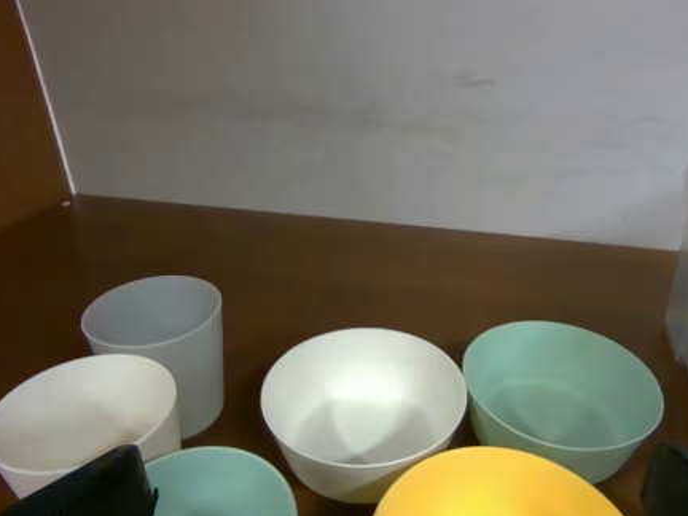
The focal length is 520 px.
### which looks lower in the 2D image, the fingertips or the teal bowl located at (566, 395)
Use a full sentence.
The fingertips are lower in the 2D image.

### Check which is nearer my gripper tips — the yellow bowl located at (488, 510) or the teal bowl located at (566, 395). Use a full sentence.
For the yellow bowl located at (488, 510) versus the teal bowl located at (566, 395), the item nearer the tool tip is the yellow bowl.

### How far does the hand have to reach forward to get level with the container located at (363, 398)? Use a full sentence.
The approach-axis offset between the TCP and the container located at (363, 398) is 8.4 in.

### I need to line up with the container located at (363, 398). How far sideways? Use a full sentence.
Taken left-right from the claw, the container located at (363, 398) is located 1.1 in to the left.

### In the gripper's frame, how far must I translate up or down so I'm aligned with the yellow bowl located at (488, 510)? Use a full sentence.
In the gripper's frame, the vertical correction needed to align with the yellow bowl located at (488, 510) is 5.8 in down.

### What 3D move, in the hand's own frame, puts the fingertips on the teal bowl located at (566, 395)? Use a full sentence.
The hand-frame displacement from the fingertips to the teal bowl located at (566, 395) is 4.5 in to the right, 6.2 in down and 8.8 in forward.

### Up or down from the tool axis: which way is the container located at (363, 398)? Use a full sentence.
In the gripper's own frame, pointing straight at the container located at (363, 398) requires the gripper to move down.

